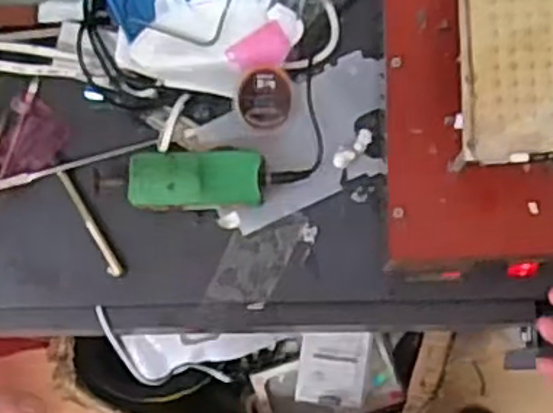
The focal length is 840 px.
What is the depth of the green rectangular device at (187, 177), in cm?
62.2
